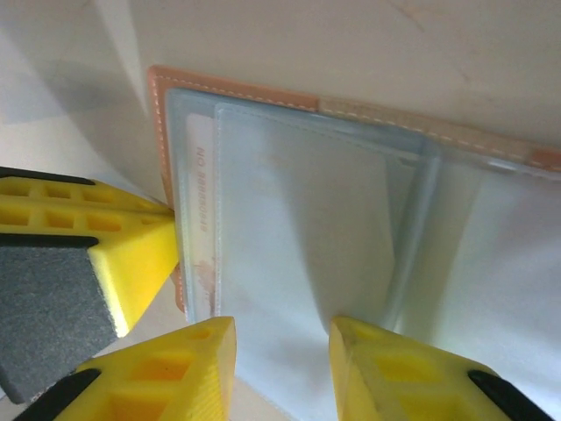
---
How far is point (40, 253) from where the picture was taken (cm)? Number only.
8.7
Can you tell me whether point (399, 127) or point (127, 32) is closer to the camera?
point (399, 127)
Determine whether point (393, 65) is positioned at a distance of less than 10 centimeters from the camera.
Yes
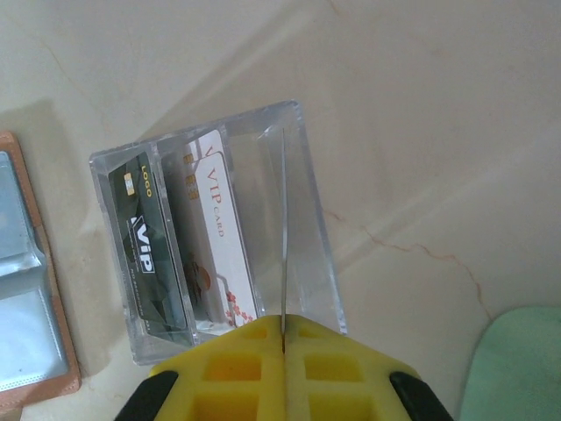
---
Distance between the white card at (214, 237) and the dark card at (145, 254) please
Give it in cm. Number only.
4.2
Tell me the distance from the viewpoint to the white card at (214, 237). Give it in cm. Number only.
16.1
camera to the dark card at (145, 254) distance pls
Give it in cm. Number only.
17.6
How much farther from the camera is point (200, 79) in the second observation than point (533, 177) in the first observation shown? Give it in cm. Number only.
14.1
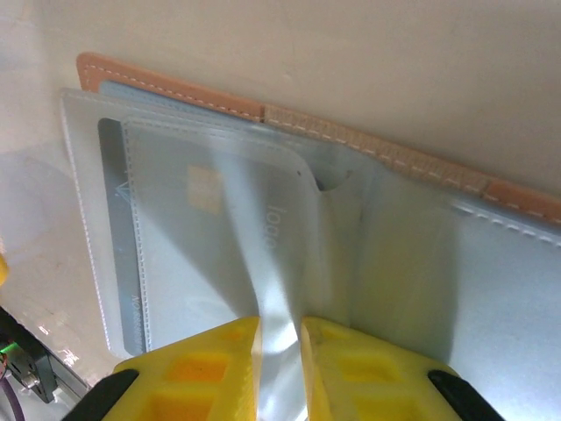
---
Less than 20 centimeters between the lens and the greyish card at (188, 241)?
Yes
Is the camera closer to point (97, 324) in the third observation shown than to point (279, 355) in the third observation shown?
No
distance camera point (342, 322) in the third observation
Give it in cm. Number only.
7.9
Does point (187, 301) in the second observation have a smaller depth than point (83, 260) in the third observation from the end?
No
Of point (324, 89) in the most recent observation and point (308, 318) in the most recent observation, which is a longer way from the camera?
point (308, 318) in the most recent observation
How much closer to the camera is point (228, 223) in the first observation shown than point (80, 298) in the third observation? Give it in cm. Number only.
6.7
